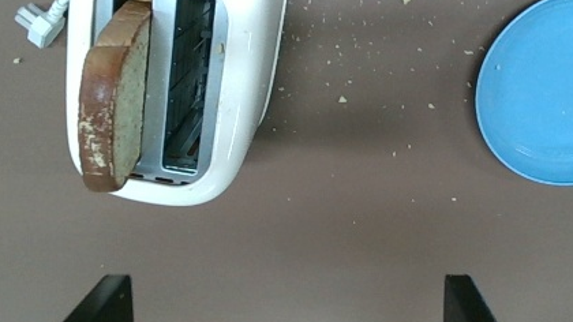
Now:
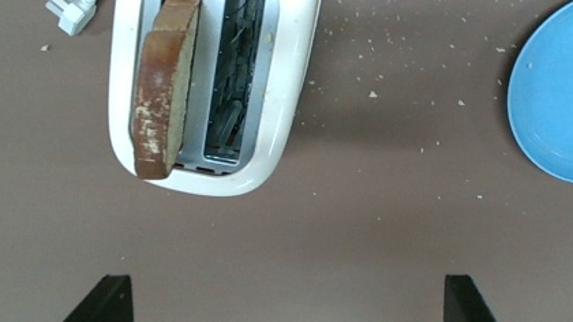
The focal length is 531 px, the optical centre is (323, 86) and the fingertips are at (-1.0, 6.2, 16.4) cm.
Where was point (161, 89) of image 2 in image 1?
[103, 104]
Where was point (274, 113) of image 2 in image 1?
[229, 123]
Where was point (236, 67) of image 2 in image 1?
[203, 76]
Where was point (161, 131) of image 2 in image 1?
[106, 145]
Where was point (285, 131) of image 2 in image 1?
[245, 140]
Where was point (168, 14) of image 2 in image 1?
[114, 29]
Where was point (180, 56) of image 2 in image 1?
[125, 70]
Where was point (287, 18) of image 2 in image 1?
[236, 29]
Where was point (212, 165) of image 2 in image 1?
[170, 175]
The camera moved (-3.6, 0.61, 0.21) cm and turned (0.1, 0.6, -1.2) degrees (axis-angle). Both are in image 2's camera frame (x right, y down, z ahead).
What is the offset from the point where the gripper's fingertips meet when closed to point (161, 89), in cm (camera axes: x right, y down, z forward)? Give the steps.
Match in image 1: (103, 104)
Lens distortion: small
Without the rotation = (103, 104) rotated by (-0.1, -0.6, 1.2) degrees = (96, 100)
Parallax in x = 96 − 161 = -65 px
Pixels from centre = 96 − 323 = -227 px
Depth = (focal length × move right − pixels from centre × move ahead) / parallax = (531 × (-3.6) − (-227) × 0.21) / (-65) = (-1911.6 − (-47.67)) / (-65) = -1863.93 / (-65) = 28.7 cm
Right of the camera = (x − centre x) × depth / focal length = (161 − 323) × 28.7 / 531 = -8.8 cm
Down from the camera = (y − centre y) × depth / focal length = (89 − 86) × 28.7 / 531 = 0.2 cm
From the fingertips = (right, down, depth) − fingertips = (-8.8, 0.2, 28.7) − (-1.0, 6.2, 16.4) = (-7.8, -6.0, 12.3) cm
If I closed now, would that point be between the fingertips? no
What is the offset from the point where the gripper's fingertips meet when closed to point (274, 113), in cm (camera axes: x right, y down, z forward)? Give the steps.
Match in image 1: (229, 123)
Lens distortion: small
Without the rotation = (229, 123) rotated by (-0.1, -0.6, 1.2) degrees = (222, 122)
Parallax in x = 222 − 274 = -52 px
Pixels from centre = 222 − 323 = -101 px
Depth = (focal length × move right − pixels from centre × move ahead) / parallax = (531 × (-3.6) − (-101) × 0.21) / (-52) = (-1911.6 − (-21.21)) / (-52) = -1890.39 / (-52) = 36.4 cm
Right of the camera = (x − centre x) × depth / focal length = (274 − 323) × 36.4 / 531 = -3.4 cm
Down from the camera = (y − centre y) × depth / focal length = (113 − 86) × 36.4 / 531 = 1.9 cm
From the fingertips = (right, down, depth) − fingertips = (-3.4, 1.9, 36.4) − (-1.0, 6.2, 16.4) = (-2.4, -4.3, 20.0) cm
If I closed now, would that point be between the fingertips? no
